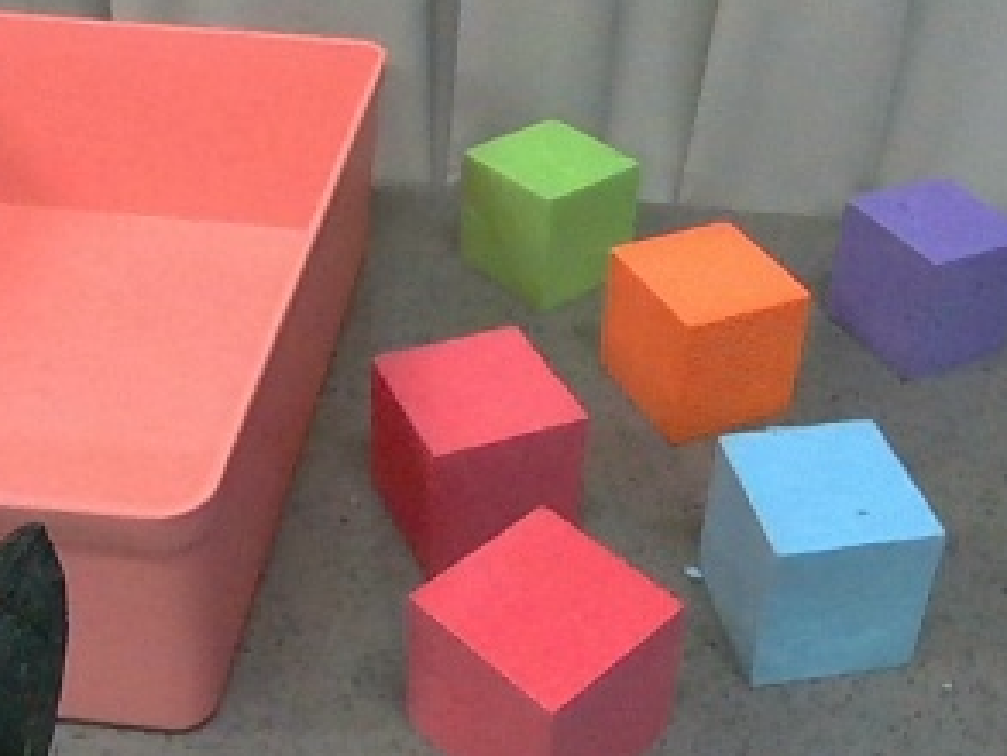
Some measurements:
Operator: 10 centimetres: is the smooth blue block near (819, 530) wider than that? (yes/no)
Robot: No.
